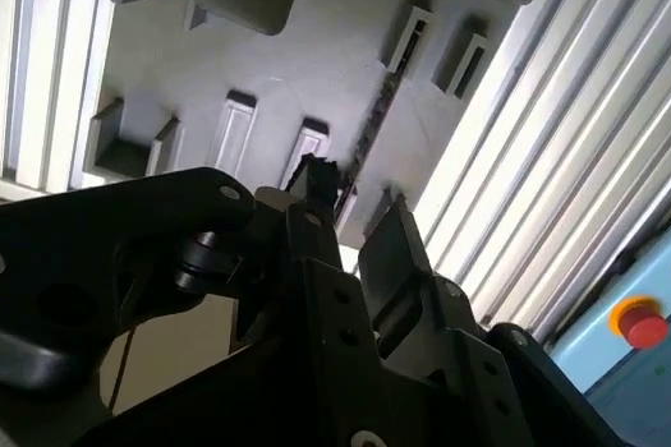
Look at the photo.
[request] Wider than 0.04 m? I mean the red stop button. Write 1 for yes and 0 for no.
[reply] 0
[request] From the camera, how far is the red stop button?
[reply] approximately 0.341 m
